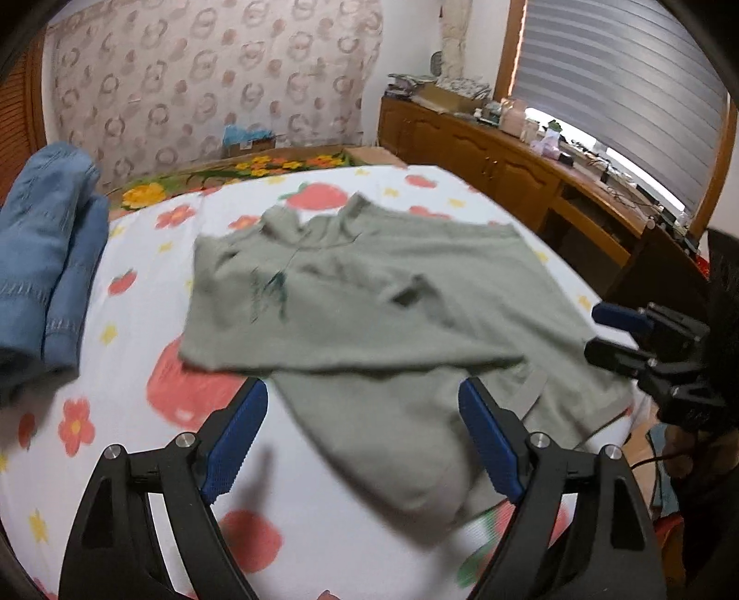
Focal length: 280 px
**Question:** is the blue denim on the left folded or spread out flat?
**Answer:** It's folded up.

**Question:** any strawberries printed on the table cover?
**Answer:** Yes, the white cover has red strawberries printed on it.

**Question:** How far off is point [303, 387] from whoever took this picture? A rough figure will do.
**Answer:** 6 inches.

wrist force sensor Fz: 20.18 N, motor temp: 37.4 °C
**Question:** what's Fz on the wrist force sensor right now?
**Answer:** 20.18 N

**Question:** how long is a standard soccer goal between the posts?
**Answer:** A full-size soccer goal is 7.32 m wide between the posts.

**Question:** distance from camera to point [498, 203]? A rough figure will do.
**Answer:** 50 inches.

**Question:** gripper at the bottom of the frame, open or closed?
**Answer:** Open, fingers apart.

